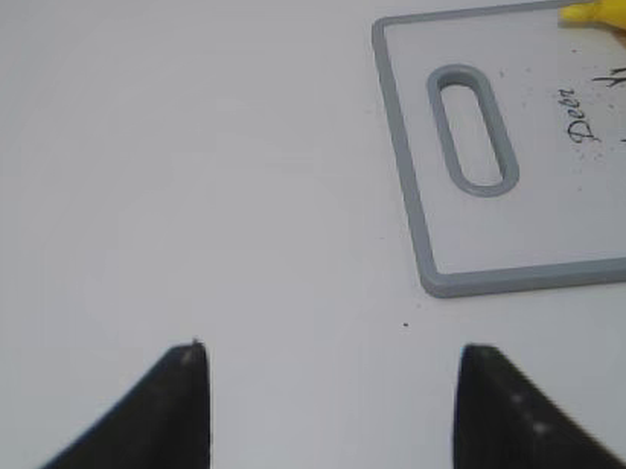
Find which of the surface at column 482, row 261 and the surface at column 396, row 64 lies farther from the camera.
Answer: the surface at column 396, row 64
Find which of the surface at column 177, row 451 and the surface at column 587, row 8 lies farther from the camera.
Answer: the surface at column 587, row 8
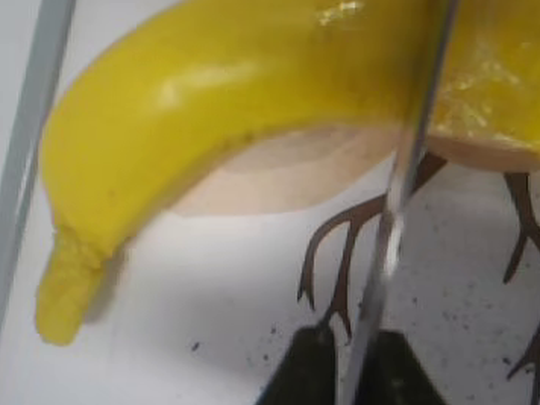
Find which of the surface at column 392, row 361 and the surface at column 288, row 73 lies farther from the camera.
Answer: the surface at column 288, row 73
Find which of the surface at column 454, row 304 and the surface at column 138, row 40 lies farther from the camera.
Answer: the surface at column 454, row 304
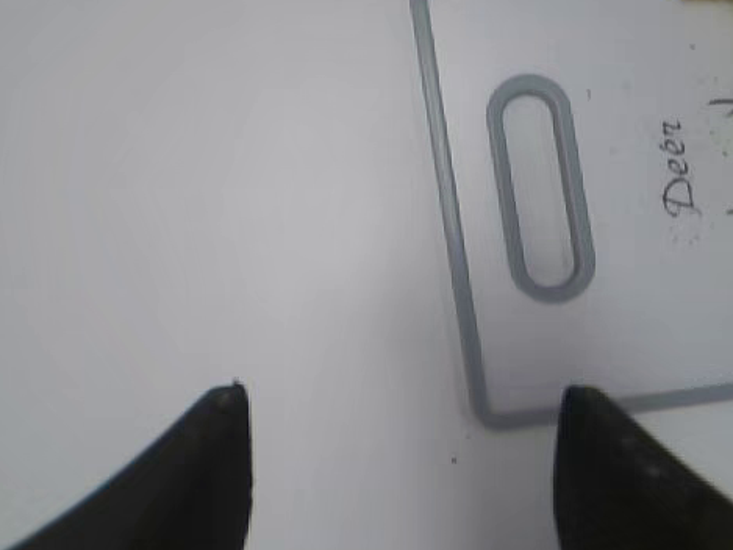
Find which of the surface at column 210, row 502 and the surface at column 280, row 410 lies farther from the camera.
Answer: the surface at column 280, row 410
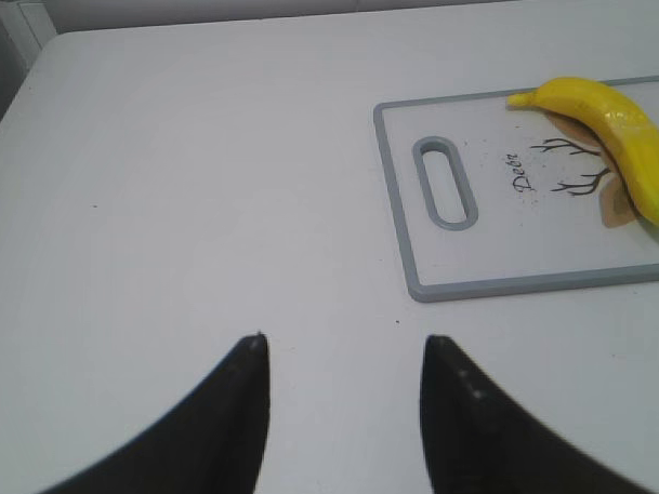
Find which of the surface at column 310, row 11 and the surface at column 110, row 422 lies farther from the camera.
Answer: the surface at column 310, row 11
